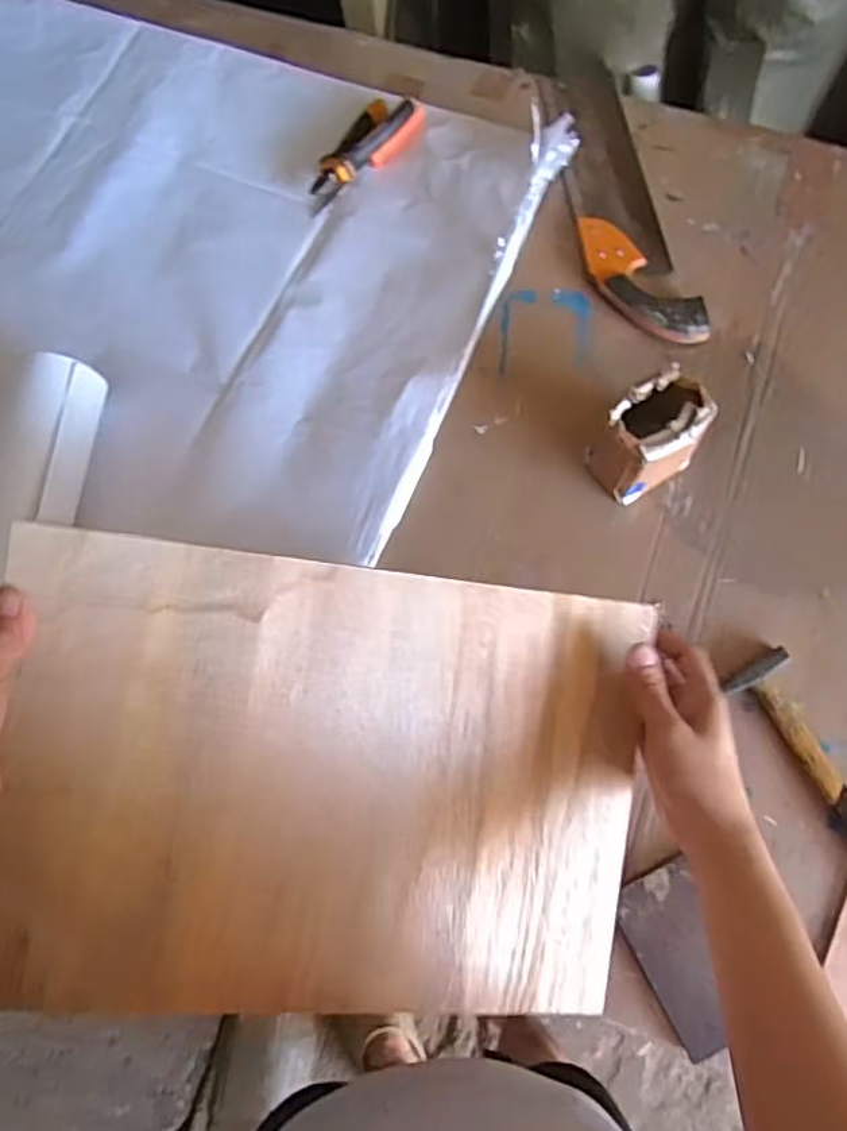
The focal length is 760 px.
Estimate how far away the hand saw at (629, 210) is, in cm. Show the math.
Edge pixels: (567, 71), (683, 346)
Real span across the view ≈ 31.6 cm
Apparent span = √((683 - 567)² + (346 - 71)²) = 298 px
Depth = focal length × real span / apparent span = 760 × 31.6 / 298 = 80.6 cm
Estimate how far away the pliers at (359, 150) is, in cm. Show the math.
Edge pixels: (412, 99), (312, 214)
Real span across the view ≈ 16.4 cm
Apparent span = √((412 - 312)² + (214 - 99)²) = 152 px
Depth = focal length × real span / apparent span = 760 × 16.4 / 152 = 82.0 cm
